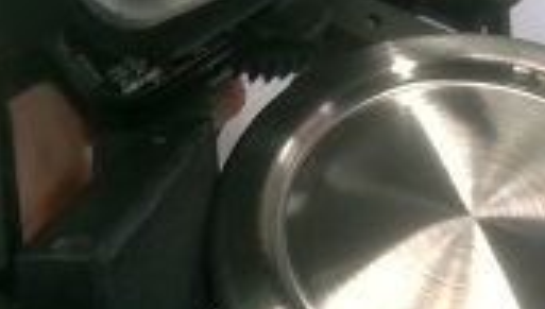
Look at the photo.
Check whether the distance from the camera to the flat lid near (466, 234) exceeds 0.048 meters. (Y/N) Y
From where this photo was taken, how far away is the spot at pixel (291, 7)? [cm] 12.6 centimeters
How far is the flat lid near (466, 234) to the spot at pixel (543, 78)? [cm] 2.6 centimeters
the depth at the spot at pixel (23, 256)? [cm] 6.8 centimeters
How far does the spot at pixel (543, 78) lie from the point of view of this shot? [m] 0.090 meters
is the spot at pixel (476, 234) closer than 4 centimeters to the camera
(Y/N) N
